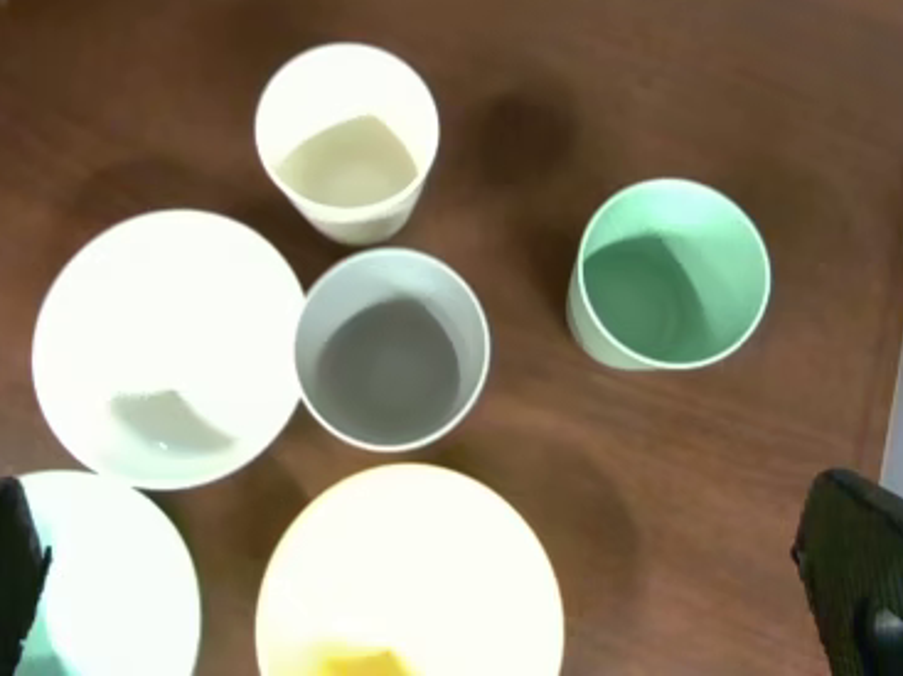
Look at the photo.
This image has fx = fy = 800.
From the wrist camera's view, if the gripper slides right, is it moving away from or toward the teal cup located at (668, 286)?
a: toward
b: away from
a: toward
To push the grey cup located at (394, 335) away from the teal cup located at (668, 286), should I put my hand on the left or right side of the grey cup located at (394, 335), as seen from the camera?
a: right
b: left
a: right
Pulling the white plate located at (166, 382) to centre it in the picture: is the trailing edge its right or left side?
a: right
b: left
b: left
